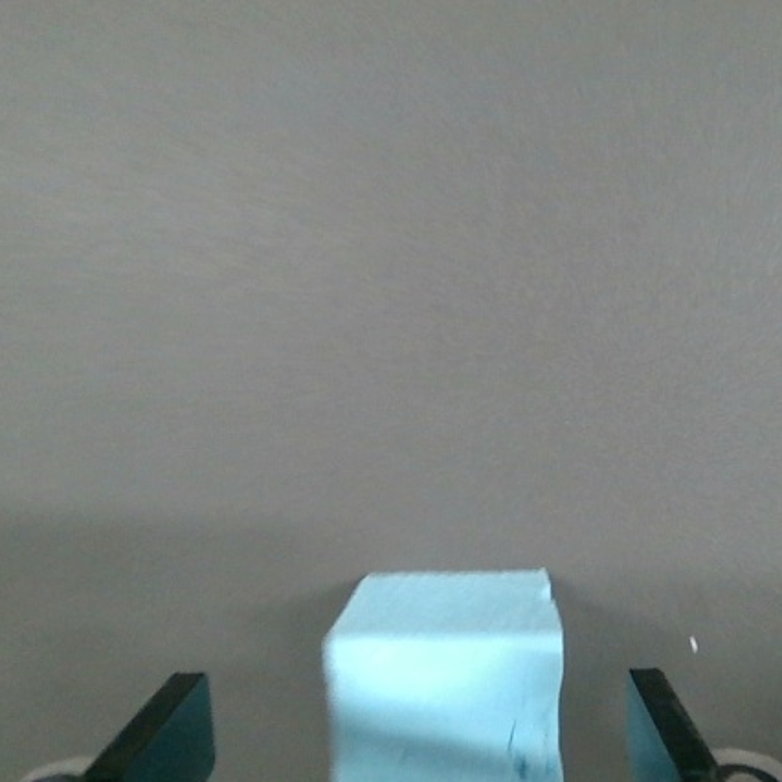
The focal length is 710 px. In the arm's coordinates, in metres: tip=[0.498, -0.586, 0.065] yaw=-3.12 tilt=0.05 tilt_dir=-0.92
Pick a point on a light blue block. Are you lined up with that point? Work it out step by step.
Light blue block: at (443, 661)
Spot straight below the gripper: (427, 693)
Offset right in the picture ≈ 0.005 m
Offset up in the picture ≈ 0.008 m
Picture right, in the arm's axes = (cos(yaw), sin(yaw)) = (cos(-3.12), sin(-3.12)) = (-1.000, -0.022)
Picture up, in the arm's axes = (-sin(yaw), cos(yaw)) = (0.022, -1.000)
Move = offset right × picture right + offset up × picture up = 0.005 × (-1.000, -0.022) + 0.008 × (0.022, -1.000) = (-0.005, -0.008) m
Goal = tip + move = (0.498, -0.586) + (-0.005, -0.008) = (0.493, -0.594) m
Length of the move = √((-0.005)² + (-0.008)²) = 0.009 m
Lined up (within 0.02 m)? 0.009 < 0.02, so yes
